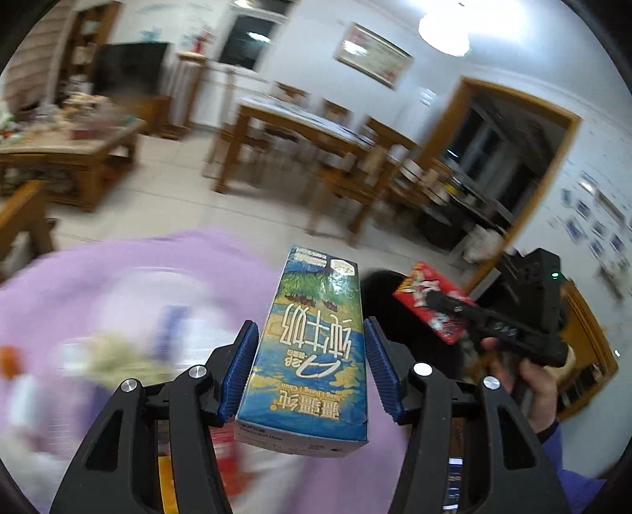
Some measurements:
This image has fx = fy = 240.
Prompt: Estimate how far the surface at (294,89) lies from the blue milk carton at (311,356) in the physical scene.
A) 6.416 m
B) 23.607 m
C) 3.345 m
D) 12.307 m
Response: C

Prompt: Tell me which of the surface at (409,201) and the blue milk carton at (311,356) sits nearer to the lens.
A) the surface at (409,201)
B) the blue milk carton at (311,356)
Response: B

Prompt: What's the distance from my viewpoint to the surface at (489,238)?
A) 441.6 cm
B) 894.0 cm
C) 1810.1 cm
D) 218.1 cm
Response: D

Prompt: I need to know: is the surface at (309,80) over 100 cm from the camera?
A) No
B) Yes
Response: B

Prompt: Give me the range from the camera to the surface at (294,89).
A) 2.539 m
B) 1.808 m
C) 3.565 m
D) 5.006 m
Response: A

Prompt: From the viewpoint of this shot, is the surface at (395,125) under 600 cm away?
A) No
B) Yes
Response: B

